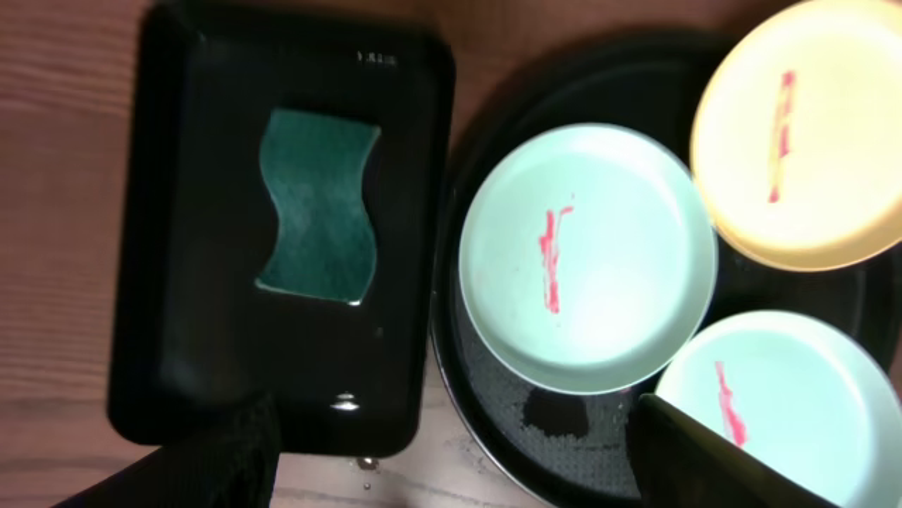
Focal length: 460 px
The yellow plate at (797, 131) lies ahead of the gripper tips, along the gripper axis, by 26.4 centimeters.
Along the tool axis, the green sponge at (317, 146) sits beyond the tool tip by 21.5 centimeters.
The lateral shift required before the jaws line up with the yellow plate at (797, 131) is 24.9 centimeters to the right.
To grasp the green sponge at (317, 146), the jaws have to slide left.
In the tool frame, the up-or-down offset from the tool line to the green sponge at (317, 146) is 0.7 centimeters up.
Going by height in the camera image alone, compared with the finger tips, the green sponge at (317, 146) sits higher.
